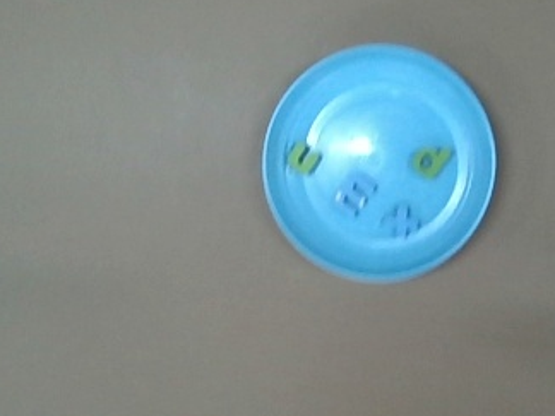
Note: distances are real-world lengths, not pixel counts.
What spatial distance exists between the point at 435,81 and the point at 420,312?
20.3 centimetres

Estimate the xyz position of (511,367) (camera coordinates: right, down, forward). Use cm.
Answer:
(20.7, 14.1, 56.5)

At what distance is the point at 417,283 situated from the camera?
58.2cm

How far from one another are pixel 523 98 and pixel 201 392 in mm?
400

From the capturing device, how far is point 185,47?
2.040ft

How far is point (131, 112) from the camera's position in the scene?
0.639 metres

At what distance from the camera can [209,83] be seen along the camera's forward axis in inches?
24.35

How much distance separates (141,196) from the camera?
64.2cm

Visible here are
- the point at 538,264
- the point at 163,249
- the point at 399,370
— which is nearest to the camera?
the point at 538,264

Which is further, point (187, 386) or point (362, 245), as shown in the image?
point (187, 386)

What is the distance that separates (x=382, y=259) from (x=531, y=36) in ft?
0.748

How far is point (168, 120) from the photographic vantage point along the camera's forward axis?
0.631 meters

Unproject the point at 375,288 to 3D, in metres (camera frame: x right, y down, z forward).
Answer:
(0.089, 0.073, 0.592)

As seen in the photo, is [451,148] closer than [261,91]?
Yes

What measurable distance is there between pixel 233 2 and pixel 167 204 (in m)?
0.194

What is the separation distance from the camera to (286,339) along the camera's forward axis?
2.017 ft

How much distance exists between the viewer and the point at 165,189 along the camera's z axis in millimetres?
635

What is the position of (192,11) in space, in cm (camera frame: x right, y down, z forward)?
(-7.5, -17.8, 61.8)

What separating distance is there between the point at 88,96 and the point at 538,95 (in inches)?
16.18

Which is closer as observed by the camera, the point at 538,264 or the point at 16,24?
the point at 538,264

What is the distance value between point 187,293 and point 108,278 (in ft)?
0.264

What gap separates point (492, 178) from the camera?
1.762 feet

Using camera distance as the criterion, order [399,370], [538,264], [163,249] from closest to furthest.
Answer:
1. [538,264]
2. [399,370]
3. [163,249]
